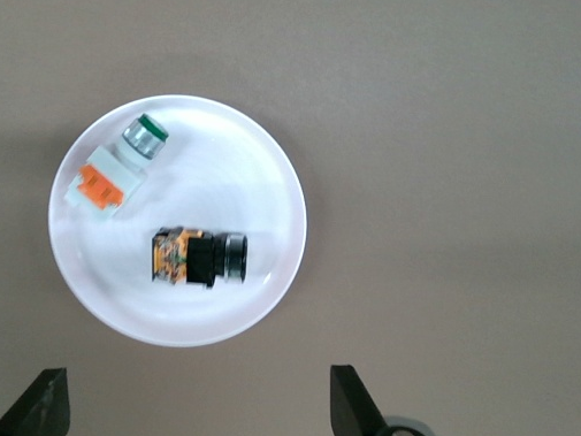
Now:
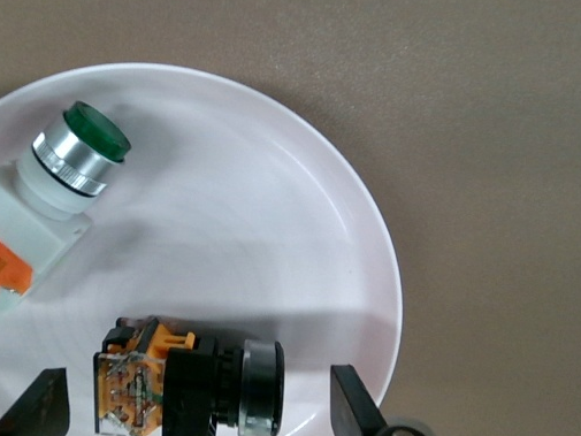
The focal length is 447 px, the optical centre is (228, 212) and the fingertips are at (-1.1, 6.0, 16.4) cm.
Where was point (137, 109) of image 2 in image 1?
[171, 117]
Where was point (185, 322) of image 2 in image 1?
[196, 228]
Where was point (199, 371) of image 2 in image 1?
[204, 245]
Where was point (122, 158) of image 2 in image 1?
[165, 140]
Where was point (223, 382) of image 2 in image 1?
[216, 251]
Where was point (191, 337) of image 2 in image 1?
[200, 232]
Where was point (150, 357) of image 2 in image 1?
[179, 239]
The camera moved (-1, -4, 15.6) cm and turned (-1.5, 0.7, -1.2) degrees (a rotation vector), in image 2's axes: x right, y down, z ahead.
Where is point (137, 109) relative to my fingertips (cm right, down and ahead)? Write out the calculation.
Match in image 1: (171, 117)
Lens distortion: small, but there's too little parallax to triangulate reliably
Estimated depth ≈ 15.1 cm
Right of the camera = (x - centre x) · depth / focal length = (137 - 228) · 15.1 / 447 = -3.1 cm
Down from the camera = (y - centre y) · depth / focal length = (109 - 212) · 15.1 / 447 = -3.5 cm
From the fingertips = (right, down, depth) - fingertips = (-3.1, -3.5, 15.1) - (-1.1, 6.0, 16.4) = (-2.0, -9.5, -1.3) cm
Between the fingers? no
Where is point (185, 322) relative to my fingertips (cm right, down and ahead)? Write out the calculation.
Match in image 1: (196, 228)
Lens distortion: small
With the camera's turn undone = (196, 228) rotated by (1.5, -0.7, 1.2) degrees = (190, 216)
Disparity in y = 216 - 322 = -106 px
Pixels from centre = 216 - 212 = 4 px
Depth = (focal length · move down - pixels from centre · move ahead) / disparity = (447 · (-4) - 4 · 15.6) / (-106) = (-1788 - 62.4) / (-106) = -1850.4 / (-106) = 17.5 cm
Right of the camera = (x - centre x) · depth / focal length = (185 - 228) · 17.5 / 447 = -1.7 cm
Down from the camera = (y - centre y) · depth / focal length = (322 - 212) · 17.5 / 447 = 4.3 cm
From the fingertips = (right, down, depth) - fingertips = (-1.7, 4.3, 17.5) - (-1.1, 6.0, 16.4) = (-0.6, -1.7, 1.1) cm
Between the fingers? maybe
